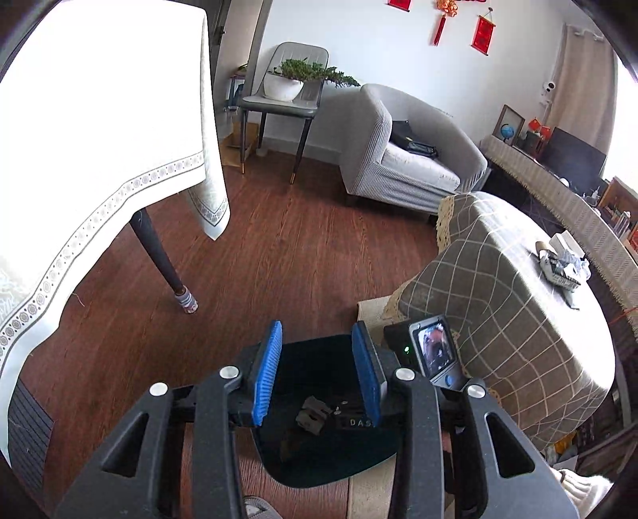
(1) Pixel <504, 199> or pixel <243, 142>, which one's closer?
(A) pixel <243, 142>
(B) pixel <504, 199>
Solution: (A) pixel <243, 142>
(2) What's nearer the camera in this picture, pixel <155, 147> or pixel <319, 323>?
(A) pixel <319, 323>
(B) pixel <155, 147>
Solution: (B) pixel <155, 147>
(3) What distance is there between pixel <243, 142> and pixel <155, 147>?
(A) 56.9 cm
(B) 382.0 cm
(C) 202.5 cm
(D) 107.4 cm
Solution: (D) 107.4 cm
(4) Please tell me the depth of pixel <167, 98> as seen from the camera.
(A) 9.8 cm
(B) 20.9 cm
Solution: (B) 20.9 cm
